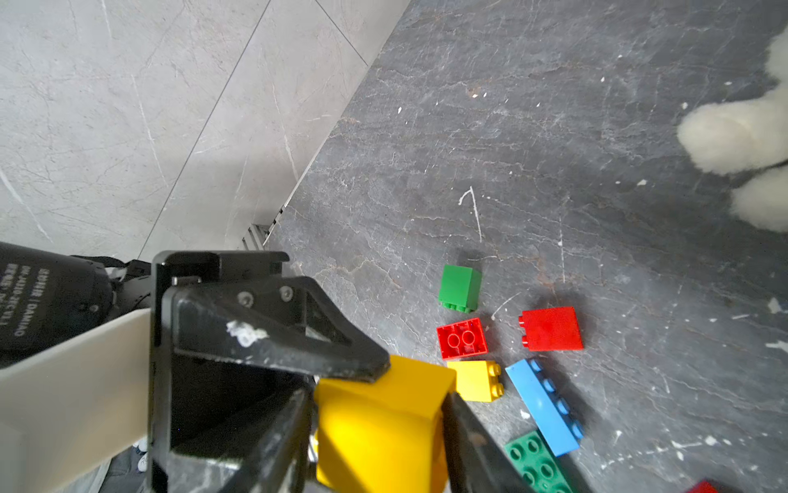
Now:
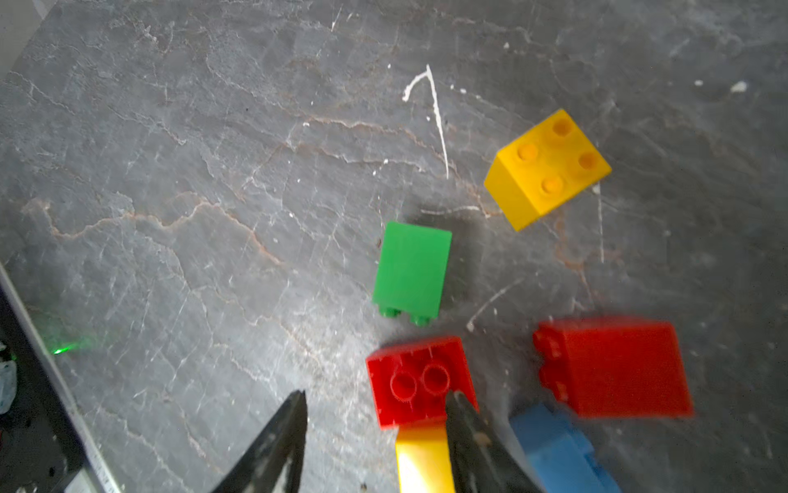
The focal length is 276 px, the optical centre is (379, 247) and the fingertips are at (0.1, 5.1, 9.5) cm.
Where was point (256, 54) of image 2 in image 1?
[390, 188]
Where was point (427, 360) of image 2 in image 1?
[465, 328]
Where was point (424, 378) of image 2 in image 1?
[463, 337]
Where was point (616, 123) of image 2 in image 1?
[570, 208]
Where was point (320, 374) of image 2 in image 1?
[418, 342]
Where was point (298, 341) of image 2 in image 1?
[408, 325]
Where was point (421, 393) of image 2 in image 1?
[461, 344]
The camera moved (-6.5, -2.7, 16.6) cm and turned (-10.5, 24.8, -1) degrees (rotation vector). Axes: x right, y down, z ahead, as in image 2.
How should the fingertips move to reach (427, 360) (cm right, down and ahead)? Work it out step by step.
Same point in image 1: (465, 328)
Lens distortion: small
Without the rotation = (465, 328) rotated by (10.5, -24.8, 1) degrees = (341, 273)
Shift in y = 273 − 360 = -87 px
Pixels from centre = 273 − 247 = 26 px
Depth = (focal length × move down − pixels from centre × move ahead) / shift = (276 × (-2.7) − 26 × 16.6) / (-87) = (-745.2 − 431.6) / (-87) = -1176.8 / (-87) = 13.5 cm
Right of the camera ≈ 2.4 cm
Down from the camera ≈ 5.2 cm
From the fingertips = (right, down, depth) − fingertips = (2.4, 5.2, 13.5) − (0.1, 5.1, 9.5) = (2.3, 0.1, 4.0) cm
Between the fingers? no
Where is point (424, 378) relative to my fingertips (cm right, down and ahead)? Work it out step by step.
Same point in image 1: (463, 337)
Lens distortion: small
Without the rotation = (463, 337) rotated by (10.5, -24.8, 1) degrees = (339, 281)
Shift in y = 281 − 378 = -97 px
Pixels from centre = 281 − 247 = 34 px
Depth = (focal length × move down − pixels from centre × move ahead) / shift = (276 × (-2.7) − 34 × 16.6) / (-97) = (-745.2 − 564.4) / (-97) = -1309.6 / (-97) = 13.5 cm
Right of the camera ≈ 2.2 cm
Down from the camera ≈ 6.0 cm
From the fingertips = (right, down, depth) − fingertips = (2.2, 6.0, 13.5) − (0.1, 5.1, 9.5) = (2.1, 0.9, 4.0) cm
Between the fingers? no
